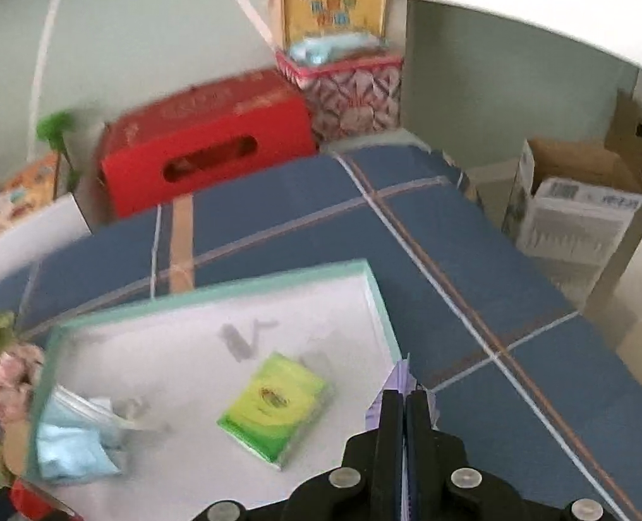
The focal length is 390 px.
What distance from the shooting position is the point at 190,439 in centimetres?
23.9

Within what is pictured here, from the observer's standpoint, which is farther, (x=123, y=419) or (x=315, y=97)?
(x=315, y=97)

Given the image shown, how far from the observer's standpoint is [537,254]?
602 mm

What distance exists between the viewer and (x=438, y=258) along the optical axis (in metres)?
0.328

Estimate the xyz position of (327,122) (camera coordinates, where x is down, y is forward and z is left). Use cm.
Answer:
(-24.8, 66.9, -0.3)

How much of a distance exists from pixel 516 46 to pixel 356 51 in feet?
1.980

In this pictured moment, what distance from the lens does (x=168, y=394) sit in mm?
266

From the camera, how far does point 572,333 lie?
25.4 cm

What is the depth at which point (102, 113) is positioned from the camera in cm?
67.7

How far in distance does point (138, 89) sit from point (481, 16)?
82.4 centimetres

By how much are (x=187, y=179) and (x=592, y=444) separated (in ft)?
1.921

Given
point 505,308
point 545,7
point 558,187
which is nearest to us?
point 505,308

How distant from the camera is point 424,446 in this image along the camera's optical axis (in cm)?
8.3

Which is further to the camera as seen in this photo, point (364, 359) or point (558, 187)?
point (558, 187)

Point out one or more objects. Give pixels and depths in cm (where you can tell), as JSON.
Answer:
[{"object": "purple packet", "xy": [402, 374]}, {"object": "green tissue pack", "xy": [275, 407], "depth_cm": 22.3}]

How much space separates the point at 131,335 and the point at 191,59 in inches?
23.95

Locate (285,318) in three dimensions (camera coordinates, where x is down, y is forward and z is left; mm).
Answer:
(45, 302, 28)

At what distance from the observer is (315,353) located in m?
0.275
